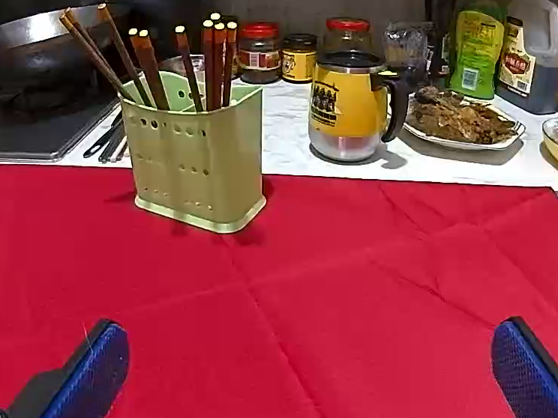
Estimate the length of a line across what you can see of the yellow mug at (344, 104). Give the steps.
True size ≈ 12.3 cm
Edge pixels: (310, 101), (406, 111)
Apparent size = √((406 - 310)² + (111 - 101)²) = 97 px
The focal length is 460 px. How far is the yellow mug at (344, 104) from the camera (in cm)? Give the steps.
Depth = focal length · true size / apparent size = 460 · 12.3 / 97 = 58.3 cm
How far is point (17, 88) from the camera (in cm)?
70.0
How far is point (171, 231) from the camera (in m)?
0.464
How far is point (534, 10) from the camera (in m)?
0.766
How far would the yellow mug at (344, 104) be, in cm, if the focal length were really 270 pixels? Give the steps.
Depth = focal length · true size / apparent size = 270 · 12.3 / 97 = 34.2 cm
